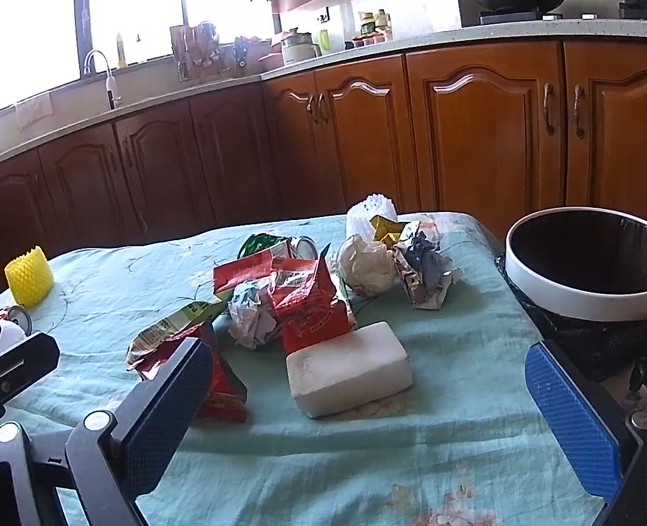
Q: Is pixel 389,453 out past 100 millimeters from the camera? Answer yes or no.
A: Yes
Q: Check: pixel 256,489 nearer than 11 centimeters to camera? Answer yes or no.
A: No
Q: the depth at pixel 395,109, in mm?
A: 1053 millimeters
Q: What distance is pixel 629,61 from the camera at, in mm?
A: 465 millimeters
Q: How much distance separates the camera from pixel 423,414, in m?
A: 0.227 meters
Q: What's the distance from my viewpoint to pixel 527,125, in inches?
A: 28.8 inches
